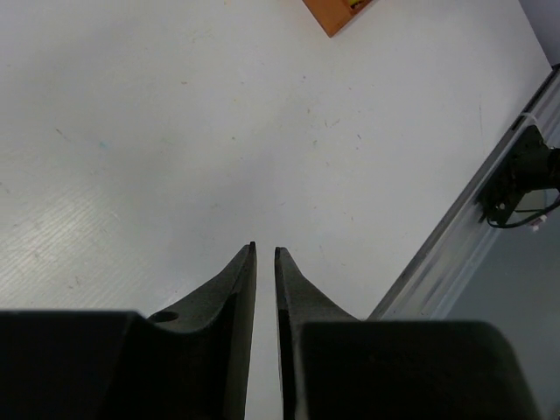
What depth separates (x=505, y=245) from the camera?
56.3cm

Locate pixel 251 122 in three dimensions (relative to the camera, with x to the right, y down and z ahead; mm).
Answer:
(-31, -100, 385)

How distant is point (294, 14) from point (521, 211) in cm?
49.5

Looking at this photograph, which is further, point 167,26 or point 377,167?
point 377,167

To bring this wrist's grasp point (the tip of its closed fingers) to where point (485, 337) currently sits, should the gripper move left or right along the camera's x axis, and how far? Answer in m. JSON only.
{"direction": "right", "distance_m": 0.026}

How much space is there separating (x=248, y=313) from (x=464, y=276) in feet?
1.62

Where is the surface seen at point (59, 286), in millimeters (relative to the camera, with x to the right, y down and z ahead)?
(-194, 66, 301)

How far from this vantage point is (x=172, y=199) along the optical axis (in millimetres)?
345

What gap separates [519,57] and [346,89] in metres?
0.40

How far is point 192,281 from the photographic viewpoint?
0.35m

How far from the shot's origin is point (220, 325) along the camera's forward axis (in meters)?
0.07

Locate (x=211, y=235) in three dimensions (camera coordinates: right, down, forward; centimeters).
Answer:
(-7.1, 2.5, 36.0)

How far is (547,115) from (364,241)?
0.49m

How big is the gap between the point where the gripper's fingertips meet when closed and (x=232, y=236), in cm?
22.5

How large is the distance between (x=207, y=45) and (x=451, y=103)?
37.9 cm

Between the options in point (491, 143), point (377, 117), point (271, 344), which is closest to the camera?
point (271, 344)

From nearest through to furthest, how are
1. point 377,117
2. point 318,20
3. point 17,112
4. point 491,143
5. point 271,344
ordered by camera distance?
point 17,112, point 271,344, point 318,20, point 377,117, point 491,143

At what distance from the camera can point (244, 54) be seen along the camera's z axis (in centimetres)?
38.4

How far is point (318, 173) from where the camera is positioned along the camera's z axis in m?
0.42

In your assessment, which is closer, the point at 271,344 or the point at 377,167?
the point at 271,344

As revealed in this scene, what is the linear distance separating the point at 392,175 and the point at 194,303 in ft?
1.41

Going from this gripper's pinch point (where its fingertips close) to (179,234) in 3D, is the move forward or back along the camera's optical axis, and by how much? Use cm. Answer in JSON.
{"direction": "forward", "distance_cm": 19.8}

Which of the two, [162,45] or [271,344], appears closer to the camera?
[162,45]

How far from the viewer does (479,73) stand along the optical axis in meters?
0.56

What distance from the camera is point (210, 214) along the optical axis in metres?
0.36

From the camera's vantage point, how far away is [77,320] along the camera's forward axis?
0.03 metres

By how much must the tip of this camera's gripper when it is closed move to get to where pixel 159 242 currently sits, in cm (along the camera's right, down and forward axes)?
(-11.2, 1.3, 18.9)
